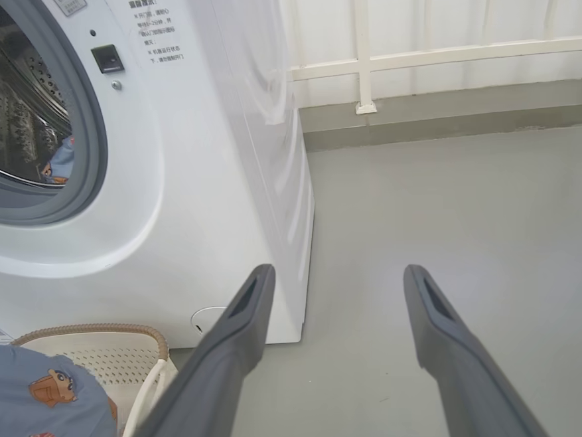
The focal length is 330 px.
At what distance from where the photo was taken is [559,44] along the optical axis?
88.6 centimetres

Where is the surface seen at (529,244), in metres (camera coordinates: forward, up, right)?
(0.590, -0.051, 0.470)

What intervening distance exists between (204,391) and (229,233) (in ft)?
1.098

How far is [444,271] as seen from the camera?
1.935 ft

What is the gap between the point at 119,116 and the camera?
13.16 inches

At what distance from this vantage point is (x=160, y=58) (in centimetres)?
27.8

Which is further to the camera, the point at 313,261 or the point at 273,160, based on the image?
the point at 313,261

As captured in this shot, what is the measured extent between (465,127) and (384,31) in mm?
380

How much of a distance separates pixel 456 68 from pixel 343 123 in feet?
1.456

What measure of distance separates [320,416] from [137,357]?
0.947 feet

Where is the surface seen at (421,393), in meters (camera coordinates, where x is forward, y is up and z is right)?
(0.438, -0.247, 0.184)

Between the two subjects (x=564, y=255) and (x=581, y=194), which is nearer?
(x=564, y=255)

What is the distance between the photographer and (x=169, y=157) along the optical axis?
0.337 meters

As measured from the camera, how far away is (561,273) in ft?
1.724

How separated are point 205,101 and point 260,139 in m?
0.103

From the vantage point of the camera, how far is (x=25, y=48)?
61.7 cm

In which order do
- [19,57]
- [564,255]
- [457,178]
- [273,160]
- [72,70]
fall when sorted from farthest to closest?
[457,178] → [19,57] → [564,255] → [273,160] → [72,70]

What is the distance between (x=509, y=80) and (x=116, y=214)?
1.246 metres

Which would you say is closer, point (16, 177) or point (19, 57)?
point (16, 177)

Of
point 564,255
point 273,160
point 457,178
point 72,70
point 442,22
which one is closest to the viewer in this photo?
point 72,70

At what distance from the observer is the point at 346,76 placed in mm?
1053

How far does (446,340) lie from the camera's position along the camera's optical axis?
7.0 cm

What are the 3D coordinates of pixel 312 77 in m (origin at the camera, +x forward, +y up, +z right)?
(1.005, 0.435, 0.066)
